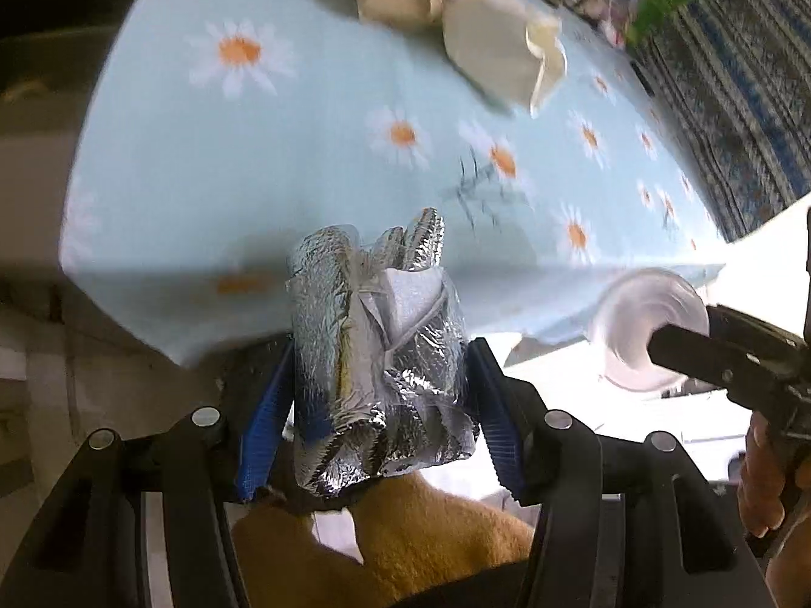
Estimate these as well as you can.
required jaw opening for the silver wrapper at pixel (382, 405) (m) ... 0.05
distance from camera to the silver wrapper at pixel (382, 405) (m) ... 0.09
